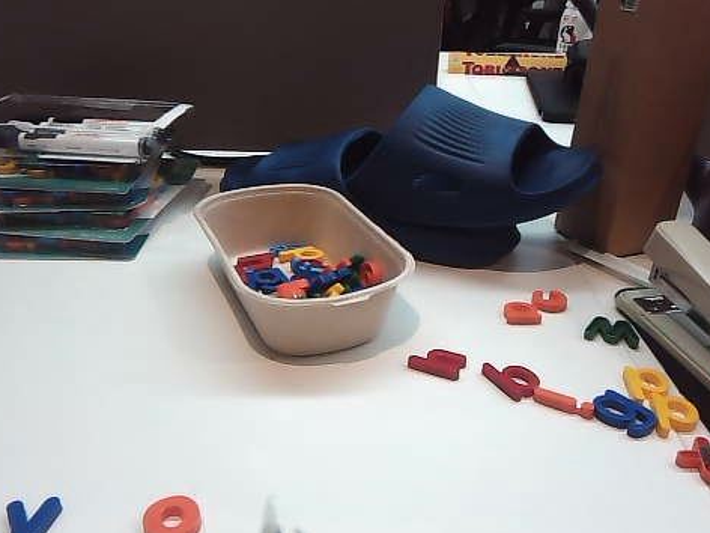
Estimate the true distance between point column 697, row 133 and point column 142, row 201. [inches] Roughly 17.5 inches in a straight line.
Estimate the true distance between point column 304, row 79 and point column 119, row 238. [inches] Roughly 10.1 inches in a straight line.
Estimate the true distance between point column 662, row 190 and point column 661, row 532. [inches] Roughly 12.4 inches in a straight line.
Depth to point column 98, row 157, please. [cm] It's roughly 56.3 centimeters from the lens.
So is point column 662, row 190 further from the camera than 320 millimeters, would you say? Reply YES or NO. YES
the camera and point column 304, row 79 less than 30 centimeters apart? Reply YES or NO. NO
